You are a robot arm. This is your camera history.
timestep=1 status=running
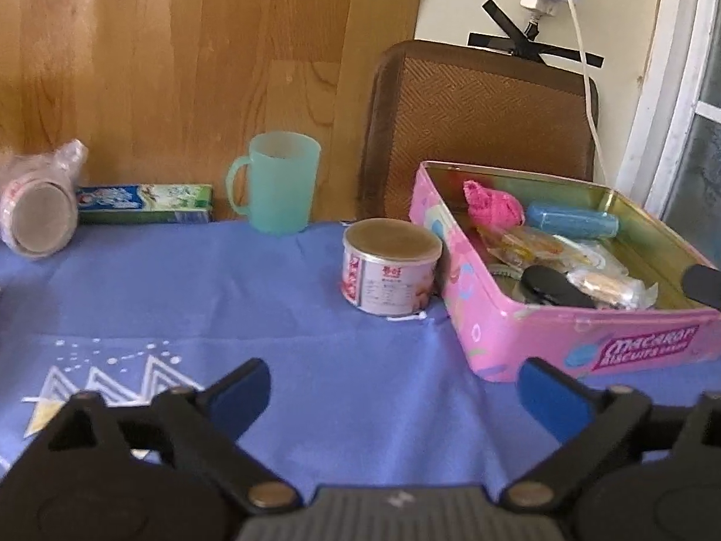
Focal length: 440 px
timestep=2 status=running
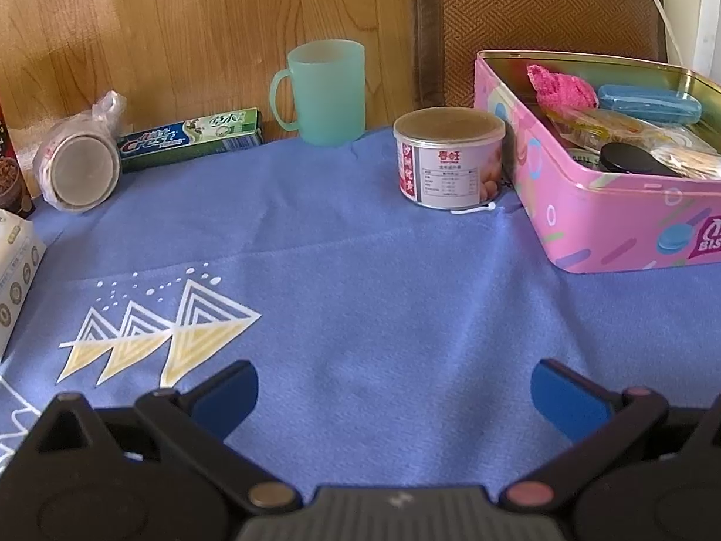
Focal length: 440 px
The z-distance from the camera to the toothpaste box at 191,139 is forty-three centimetres.
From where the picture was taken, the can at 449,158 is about twenty-nine centimetres away.
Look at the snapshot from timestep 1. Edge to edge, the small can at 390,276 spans eight centimetres.
